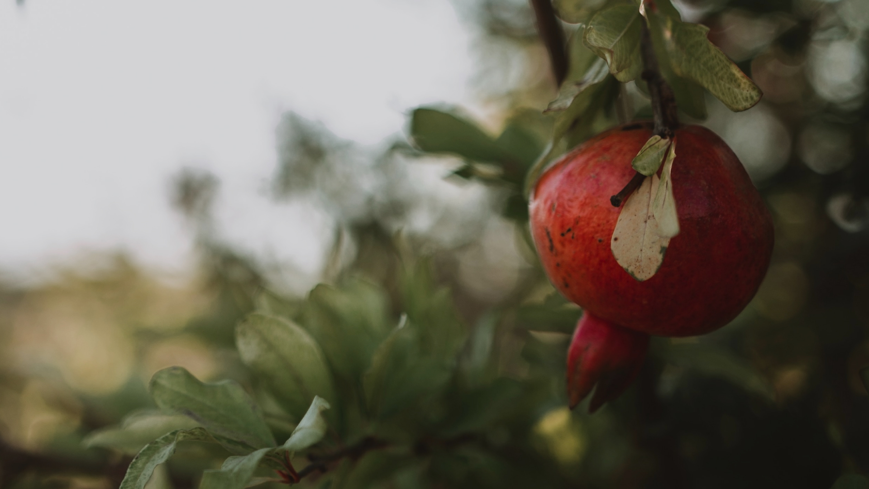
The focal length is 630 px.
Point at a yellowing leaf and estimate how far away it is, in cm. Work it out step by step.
Location: (639, 234)
Endpoints: (638, 279), (646, 177)
Size in the image = √((646 - 638)² + (279 - 177)²) = 102 px
Real size ≈ 3.1 cm
Distance from the camera = focal length · real size / size in the image = 630 · 3.1 / 102 = 19.1 cm
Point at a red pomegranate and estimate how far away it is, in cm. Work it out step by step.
Location: (688, 261)
Endpoints: (571, 405), (719, 138)
Size in the image = √((719 - 571)² + (405 - 138)²) = 305 px
Real size ≈ 10.1 cm
Distance from the camera = focal length · real size / size in the image = 630 · 10.1 / 305 = 20.9 cm
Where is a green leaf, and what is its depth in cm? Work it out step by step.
Location: (212, 405)
Endpoints: (151, 377), (274, 438)
Size in the image = √((274 - 151)² + (438 - 377)²) = 137 px
Real size ≈ 5.1 cm
Distance from the camera = focal length · real size / size in the image = 630 · 5.1 / 137 = 23.5 cm
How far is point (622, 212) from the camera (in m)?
0.196
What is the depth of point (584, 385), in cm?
23.8
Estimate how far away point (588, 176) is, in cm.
21.0
